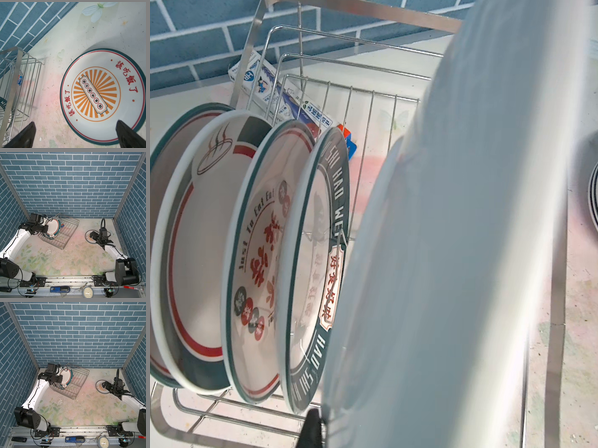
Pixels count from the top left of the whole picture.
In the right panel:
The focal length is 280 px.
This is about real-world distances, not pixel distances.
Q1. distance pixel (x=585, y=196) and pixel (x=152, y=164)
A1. roughly 49.5 cm

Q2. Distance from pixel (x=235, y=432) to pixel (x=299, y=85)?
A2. The distance is about 41.7 cm.

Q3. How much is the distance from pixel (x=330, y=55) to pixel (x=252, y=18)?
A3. It comes to 11.4 cm.

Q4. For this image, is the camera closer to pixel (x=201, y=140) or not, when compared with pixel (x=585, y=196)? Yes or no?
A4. yes

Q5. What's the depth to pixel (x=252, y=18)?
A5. The camera is 37.2 cm from pixel (x=252, y=18).

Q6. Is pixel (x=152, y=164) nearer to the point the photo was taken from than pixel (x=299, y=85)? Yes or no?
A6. yes

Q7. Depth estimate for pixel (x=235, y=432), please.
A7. Close to 26.5 cm.

